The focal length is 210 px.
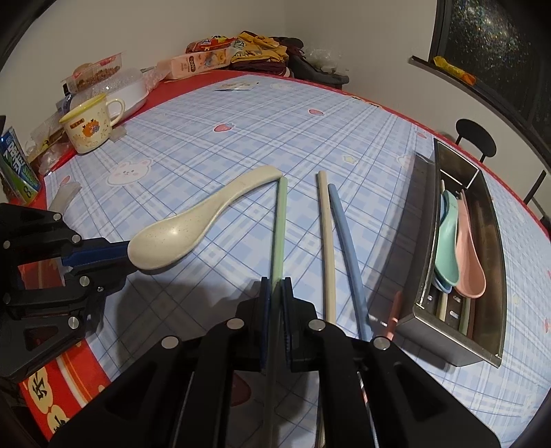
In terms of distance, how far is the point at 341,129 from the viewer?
28.1cm

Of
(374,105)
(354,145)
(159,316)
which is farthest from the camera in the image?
(374,105)

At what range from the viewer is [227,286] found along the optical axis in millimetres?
131

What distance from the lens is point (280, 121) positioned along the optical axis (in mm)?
282

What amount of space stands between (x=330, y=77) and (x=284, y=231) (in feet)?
3.255

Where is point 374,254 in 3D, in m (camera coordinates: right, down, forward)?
(0.077, 0.020, 0.150)

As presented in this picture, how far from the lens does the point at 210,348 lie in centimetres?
6.4

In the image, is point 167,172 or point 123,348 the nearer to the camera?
point 123,348

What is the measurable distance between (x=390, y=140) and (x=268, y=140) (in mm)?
198

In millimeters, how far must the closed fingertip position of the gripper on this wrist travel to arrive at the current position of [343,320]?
48

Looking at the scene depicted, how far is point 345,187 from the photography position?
19.6 centimetres

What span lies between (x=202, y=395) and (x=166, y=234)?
0.111m

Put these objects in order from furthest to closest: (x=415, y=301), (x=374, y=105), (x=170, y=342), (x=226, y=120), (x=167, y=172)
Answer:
(x=374, y=105) > (x=226, y=120) > (x=167, y=172) > (x=415, y=301) > (x=170, y=342)

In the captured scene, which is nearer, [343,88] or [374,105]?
[374,105]

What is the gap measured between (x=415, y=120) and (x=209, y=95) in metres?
1.086

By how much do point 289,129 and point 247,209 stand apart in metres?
0.160

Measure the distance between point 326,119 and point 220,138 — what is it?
0.173m

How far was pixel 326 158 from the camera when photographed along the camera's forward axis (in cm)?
22.6

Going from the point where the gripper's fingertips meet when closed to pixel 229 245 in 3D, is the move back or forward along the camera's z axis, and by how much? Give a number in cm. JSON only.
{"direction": "forward", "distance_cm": 2.1}

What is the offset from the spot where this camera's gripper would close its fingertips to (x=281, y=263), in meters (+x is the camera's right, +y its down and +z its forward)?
(0.004, -0.013, 0.013)

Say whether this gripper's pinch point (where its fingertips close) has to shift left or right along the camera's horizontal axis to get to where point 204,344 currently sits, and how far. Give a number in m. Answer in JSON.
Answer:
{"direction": "left", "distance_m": 0.027}

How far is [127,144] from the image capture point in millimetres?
250

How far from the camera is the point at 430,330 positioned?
0.086m

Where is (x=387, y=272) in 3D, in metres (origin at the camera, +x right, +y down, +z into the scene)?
(0.085, 0.032, 0.141)

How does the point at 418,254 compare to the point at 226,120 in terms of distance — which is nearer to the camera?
the point at 418,254

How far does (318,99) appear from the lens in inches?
14.60

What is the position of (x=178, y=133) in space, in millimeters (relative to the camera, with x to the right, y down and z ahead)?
(-138, -137, 260)
